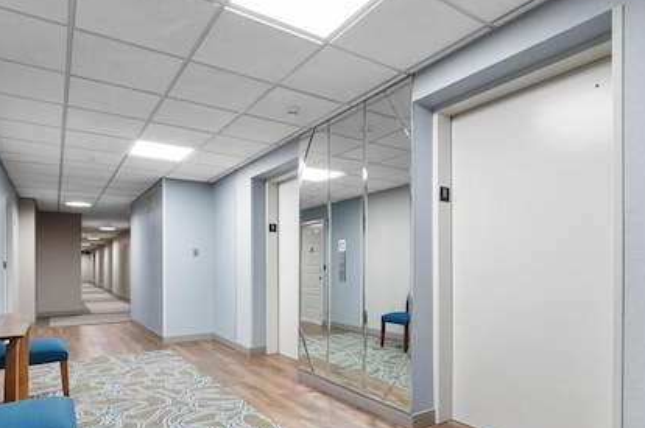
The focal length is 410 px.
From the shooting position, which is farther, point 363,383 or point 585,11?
point 363,383

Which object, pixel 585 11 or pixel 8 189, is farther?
pixel 8 189

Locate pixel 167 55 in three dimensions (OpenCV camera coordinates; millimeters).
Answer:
(-1028, -1027, 2818)

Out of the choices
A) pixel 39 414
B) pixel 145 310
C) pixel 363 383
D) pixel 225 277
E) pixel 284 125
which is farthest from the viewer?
pixel 145 310

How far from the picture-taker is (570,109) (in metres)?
2.58

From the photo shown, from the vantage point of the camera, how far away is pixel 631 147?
77.4 inches

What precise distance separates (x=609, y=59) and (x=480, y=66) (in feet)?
2.25

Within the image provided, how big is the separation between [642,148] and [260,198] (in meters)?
4.36

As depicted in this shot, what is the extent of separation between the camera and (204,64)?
9.70ft

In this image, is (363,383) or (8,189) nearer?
(363,383)

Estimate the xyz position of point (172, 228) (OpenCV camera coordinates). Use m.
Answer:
(-2.39, 0.26, 6.44)

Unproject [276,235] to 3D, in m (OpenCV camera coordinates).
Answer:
(-0.64, 0.33, 5.57)

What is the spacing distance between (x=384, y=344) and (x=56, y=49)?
3.16 meters

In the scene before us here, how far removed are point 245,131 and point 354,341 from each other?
2.41m

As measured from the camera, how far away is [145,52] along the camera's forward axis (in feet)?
9.10

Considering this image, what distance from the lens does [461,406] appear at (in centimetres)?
299

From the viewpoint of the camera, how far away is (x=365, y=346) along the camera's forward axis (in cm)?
355

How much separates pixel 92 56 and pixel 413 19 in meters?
2.07

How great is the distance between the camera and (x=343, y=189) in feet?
13.0

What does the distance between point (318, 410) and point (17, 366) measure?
2.18 metres

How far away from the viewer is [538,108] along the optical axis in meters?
2.76

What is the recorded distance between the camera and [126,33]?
2.56 m

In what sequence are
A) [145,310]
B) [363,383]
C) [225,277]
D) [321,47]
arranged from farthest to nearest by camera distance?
[145,310], [225,277], [363,383], [321,47]
